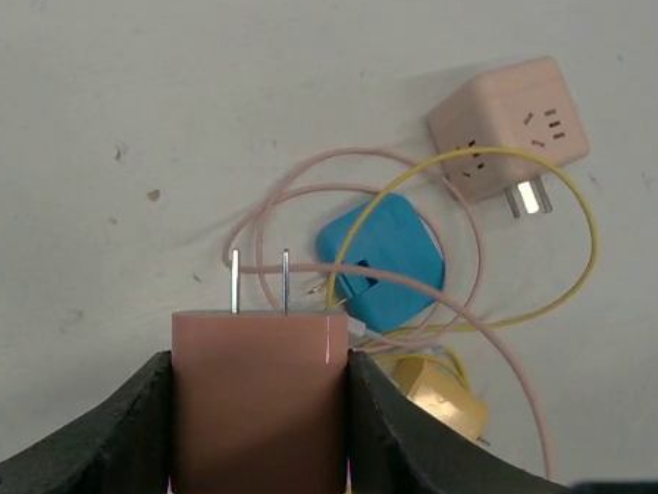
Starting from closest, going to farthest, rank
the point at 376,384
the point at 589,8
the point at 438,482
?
the point at 438,482 → the point at 376,384 → the point at 589,8

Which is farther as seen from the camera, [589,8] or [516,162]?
[589,8]

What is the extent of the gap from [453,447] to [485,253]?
0.869ft

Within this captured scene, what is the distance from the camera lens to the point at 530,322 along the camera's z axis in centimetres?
34.2

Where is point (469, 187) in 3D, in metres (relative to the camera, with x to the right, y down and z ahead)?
(0.078, -0.033, 0.324)

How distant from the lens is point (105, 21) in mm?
291

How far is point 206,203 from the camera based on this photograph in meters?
0.292

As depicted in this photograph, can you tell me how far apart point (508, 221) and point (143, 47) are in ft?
0.750

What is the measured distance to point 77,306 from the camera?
265 mm

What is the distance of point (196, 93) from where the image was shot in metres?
0.300

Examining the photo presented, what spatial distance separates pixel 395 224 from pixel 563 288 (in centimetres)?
12.2

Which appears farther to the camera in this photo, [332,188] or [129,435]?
[332,188]

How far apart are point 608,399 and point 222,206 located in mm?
257

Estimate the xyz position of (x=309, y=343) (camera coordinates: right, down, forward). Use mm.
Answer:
(-4, 21, 126)

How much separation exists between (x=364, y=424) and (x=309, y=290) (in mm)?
196

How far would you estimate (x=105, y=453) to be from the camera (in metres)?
0.082

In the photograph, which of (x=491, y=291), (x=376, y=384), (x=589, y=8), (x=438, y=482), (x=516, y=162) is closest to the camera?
(x=438, y=482)

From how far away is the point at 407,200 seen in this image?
1.021 ft

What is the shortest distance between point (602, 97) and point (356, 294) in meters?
0.226

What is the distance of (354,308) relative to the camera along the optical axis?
0.978 ft

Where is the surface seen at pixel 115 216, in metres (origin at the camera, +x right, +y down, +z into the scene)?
(-0.105, -0.015, 0.277)

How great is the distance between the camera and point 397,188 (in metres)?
0.328

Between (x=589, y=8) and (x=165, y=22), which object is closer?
(x=165, y=22)
